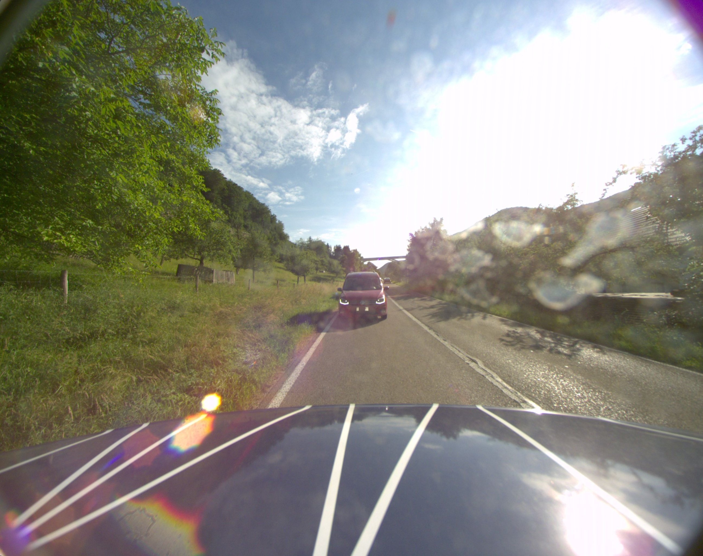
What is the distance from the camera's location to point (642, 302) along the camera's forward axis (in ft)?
24.3

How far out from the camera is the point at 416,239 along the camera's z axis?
98.8ft

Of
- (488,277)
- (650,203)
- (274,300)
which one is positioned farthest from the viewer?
(488,277)

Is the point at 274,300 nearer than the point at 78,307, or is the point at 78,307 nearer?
the point at 78,307

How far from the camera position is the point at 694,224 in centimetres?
577

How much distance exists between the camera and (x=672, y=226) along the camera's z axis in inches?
241

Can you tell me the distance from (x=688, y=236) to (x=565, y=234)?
1237cm

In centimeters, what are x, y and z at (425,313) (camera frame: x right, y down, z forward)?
(315, 142, 1075)

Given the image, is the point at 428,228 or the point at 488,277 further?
the point at 428,228

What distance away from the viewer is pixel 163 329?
567 centimetres

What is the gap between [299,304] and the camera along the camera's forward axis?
40.5ft

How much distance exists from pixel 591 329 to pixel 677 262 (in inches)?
128

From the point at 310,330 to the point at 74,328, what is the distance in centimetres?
489

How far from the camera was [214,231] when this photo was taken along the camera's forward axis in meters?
14.8

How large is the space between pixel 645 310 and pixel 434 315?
620 cm

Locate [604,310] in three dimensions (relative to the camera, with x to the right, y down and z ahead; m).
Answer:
(9.00, 1.06, 8.83)

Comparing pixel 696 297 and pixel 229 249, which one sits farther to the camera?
pixel 229 249

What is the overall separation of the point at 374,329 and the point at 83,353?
6492 millimetres

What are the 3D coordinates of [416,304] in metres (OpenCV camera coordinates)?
(3.64, 1.37, 14.11)

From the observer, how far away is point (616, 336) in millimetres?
5974

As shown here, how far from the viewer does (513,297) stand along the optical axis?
1426cm

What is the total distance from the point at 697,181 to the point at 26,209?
1493cm

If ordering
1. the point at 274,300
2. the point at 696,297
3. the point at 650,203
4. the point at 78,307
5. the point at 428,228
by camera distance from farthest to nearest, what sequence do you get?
the point at 428,228 → the point at 274,300 → the point at 650,203 → the point at 696,297 → the point at 78,307
